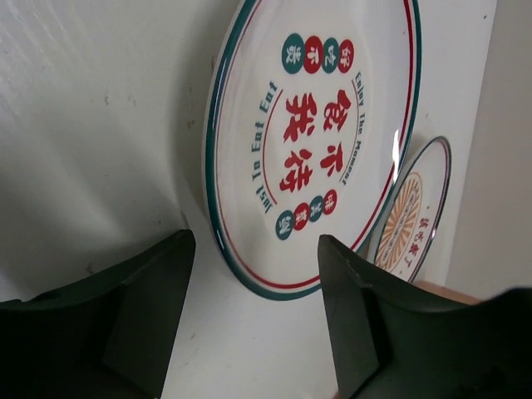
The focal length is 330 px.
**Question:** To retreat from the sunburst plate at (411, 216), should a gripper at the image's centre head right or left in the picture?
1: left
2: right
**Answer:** 1

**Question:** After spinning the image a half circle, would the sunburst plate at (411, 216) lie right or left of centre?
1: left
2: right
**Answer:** 1

